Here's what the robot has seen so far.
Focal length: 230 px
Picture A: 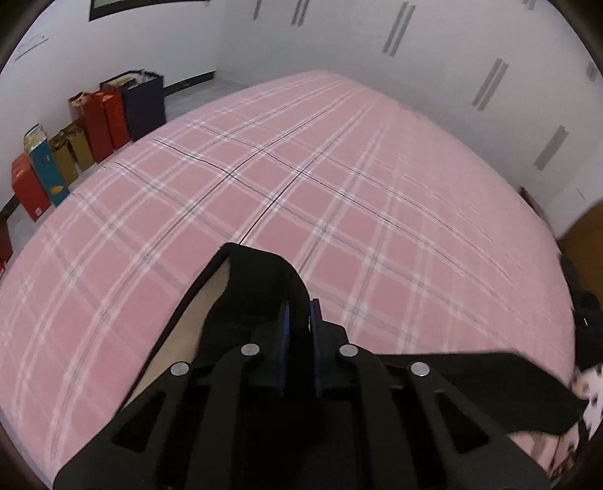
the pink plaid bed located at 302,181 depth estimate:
34.8 cm
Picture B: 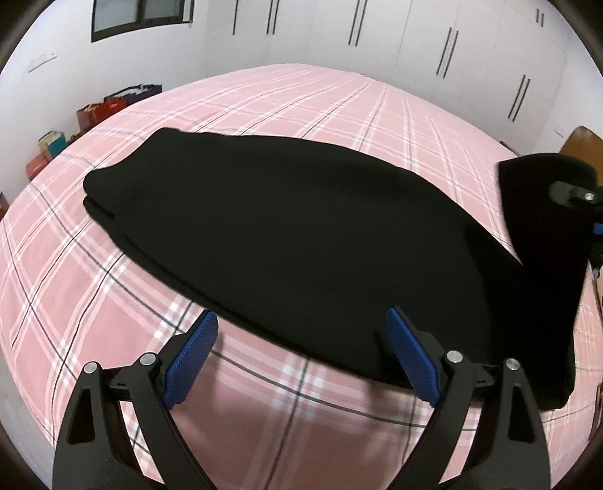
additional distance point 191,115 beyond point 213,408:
24.4 cm
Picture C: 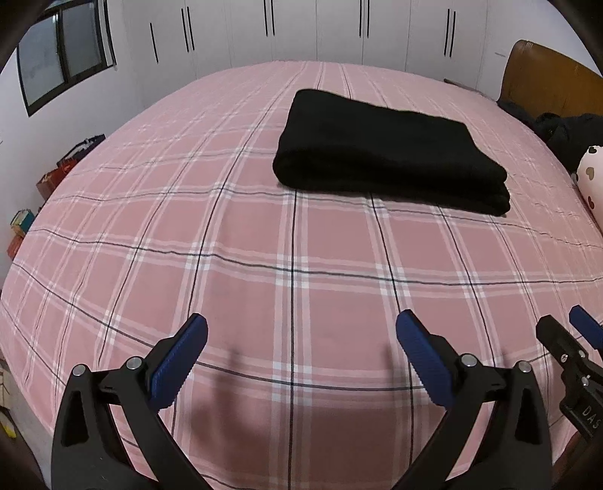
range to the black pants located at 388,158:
20.8 cm
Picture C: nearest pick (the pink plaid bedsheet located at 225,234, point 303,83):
the pink plaid bedsheet located at 225,234
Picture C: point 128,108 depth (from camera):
170.9 cm
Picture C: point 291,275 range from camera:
18.8 cm
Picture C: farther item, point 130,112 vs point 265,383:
point 130,112
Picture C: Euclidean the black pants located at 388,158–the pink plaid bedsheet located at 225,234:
17.6 cm
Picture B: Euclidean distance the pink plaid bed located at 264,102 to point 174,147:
27.8 cm
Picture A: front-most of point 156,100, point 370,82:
point 156,100
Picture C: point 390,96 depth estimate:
53.0 cm
